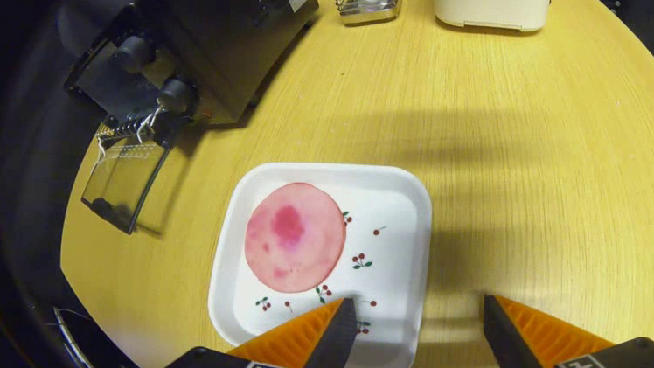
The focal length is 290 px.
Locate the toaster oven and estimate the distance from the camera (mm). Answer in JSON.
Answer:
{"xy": [202, 36], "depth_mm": 202}

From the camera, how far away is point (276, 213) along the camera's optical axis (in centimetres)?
22.1

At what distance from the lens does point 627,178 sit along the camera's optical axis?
0.123m

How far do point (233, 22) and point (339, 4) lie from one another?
156 mm

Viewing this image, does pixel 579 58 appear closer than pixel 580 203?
No

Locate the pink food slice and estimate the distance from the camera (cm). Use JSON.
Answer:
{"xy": [294, 237], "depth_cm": 20.6}

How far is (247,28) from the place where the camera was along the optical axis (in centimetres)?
24.9

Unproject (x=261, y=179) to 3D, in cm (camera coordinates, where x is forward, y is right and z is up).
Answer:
(23.6, -5.5, 0.4)

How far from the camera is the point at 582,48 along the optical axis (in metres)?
0.184

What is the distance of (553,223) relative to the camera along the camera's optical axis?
0.460 ft

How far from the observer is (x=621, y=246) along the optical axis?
110 mm

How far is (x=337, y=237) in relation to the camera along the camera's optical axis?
7.65 inches

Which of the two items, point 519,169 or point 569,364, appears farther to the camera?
point 519,169

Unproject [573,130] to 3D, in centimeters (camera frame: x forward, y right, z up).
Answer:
(15.8, 18.6, 5.1)

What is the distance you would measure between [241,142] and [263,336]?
0.716 feet

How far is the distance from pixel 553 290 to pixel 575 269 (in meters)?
0.023

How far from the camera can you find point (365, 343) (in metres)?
0.156

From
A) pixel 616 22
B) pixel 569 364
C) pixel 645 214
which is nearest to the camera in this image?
pixel 569 364

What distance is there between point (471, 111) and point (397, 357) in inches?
8.43
